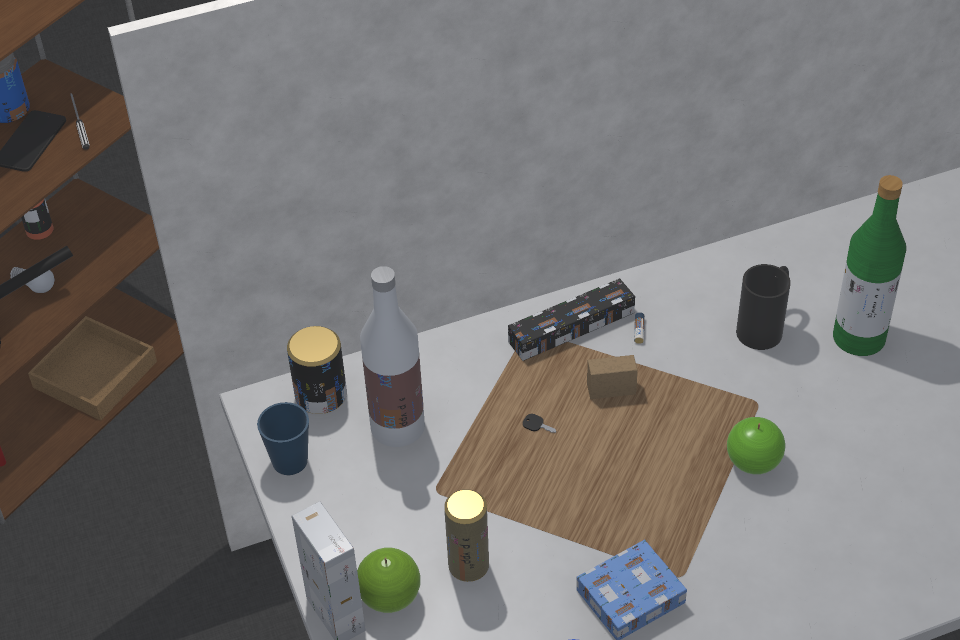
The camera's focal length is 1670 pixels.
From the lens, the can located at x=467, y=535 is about 2.08 m away.
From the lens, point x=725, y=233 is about 2.98 m away.
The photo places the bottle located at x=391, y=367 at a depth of 2.19 m.
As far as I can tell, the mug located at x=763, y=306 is 2.35 m from the camera.
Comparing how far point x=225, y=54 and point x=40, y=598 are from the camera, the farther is point x=40, y=598.
